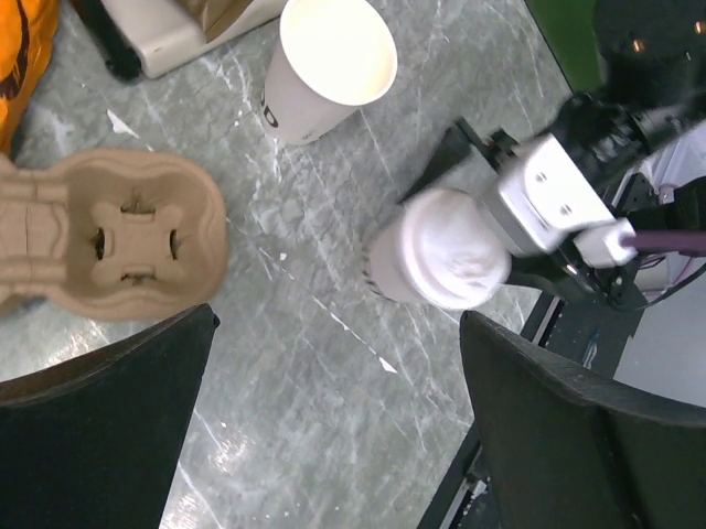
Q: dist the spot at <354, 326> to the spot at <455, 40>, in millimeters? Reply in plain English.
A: The segment joining the spot at <354, 326> and the spot at <455, 40> has a length of 357 mm.
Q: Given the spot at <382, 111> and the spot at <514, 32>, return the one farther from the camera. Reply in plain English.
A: As for the spot at <382, 111> and the spot at <514, 32>, the farther away is the spot at <514, 32>.
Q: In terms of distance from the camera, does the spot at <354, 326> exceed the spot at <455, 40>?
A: No
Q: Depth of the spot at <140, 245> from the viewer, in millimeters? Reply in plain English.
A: Measured from the camera, the spot at <140, 245> is 298 mm away.
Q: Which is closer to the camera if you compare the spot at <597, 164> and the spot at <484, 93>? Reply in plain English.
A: Of the spot at <597, 164> and the spot at <484, 93>, nearest the camera position is the spot at <597, 164>.
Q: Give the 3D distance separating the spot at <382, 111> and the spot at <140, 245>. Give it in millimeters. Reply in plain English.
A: Going straight from the spot at <382, 111> to the spot at <140, 245> covers 269 mm.
